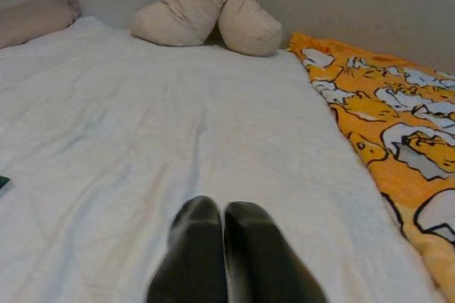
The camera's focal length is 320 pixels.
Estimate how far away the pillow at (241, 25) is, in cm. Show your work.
Real size ≈ 19.0 cm
Edges: (219, 25), (281, 25)
Size in the image = 281 - 219 = 62 px
Depth = focal length * real size / size in the image = 320 * 19.0 / 62 = 98.1 cm
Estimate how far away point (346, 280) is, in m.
0.318
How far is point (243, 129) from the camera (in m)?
0.572
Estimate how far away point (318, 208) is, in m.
0.407
